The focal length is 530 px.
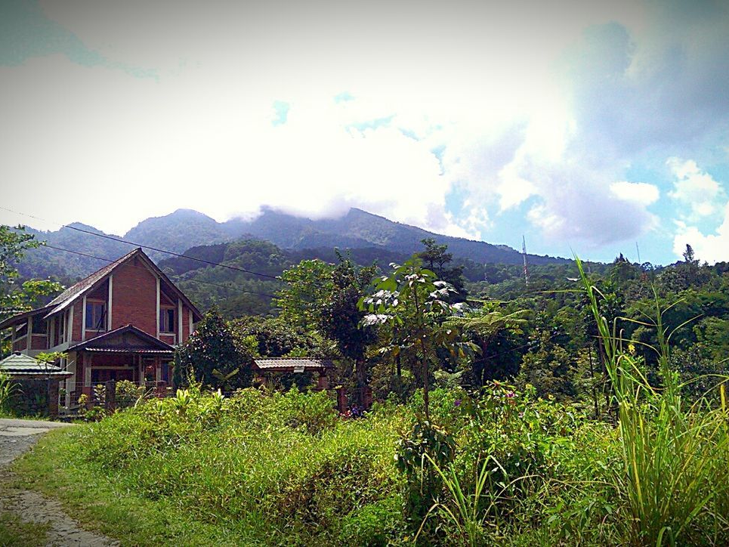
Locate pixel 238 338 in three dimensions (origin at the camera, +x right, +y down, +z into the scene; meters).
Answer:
(-3.93, 2.03, 16.87)

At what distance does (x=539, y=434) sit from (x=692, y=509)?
67.0 inches

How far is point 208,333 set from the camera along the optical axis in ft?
53.0

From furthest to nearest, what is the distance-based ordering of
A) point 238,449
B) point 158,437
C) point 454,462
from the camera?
point 158,437
point 238,449
point 454,462

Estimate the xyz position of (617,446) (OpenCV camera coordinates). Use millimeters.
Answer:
(1442, 988, 2926)

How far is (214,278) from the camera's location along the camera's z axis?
179 ft

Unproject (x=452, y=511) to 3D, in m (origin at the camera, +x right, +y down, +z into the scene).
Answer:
(0.66, 1.76, 3.89)

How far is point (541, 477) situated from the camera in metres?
3.82

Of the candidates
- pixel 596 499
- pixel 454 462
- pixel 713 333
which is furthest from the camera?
pixel 713 333

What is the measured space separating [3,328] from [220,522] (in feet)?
90.0

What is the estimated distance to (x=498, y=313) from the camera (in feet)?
35.4

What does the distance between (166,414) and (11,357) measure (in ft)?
43.8

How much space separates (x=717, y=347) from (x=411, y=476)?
54.1 feet

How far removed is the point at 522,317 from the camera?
11.8 meters

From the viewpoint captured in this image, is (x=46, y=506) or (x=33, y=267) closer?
(x=46, y=506)

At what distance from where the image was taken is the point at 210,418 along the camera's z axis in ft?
28.0

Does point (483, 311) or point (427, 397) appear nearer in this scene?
point (427, 397)

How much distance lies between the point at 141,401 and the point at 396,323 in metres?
8.85

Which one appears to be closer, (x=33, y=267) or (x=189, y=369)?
(x=189, y=369)

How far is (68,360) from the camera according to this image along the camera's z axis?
78.5 ft

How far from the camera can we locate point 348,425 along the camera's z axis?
7.39 m

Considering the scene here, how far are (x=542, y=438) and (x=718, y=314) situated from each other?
83.8ft

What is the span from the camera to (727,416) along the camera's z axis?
9.05 feet
